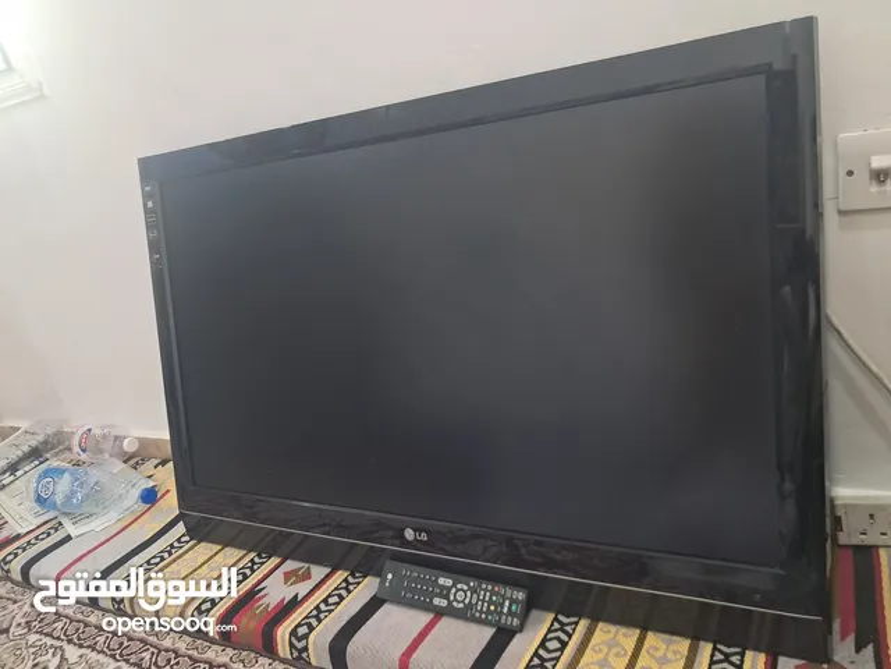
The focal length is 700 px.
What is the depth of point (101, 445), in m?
1.556
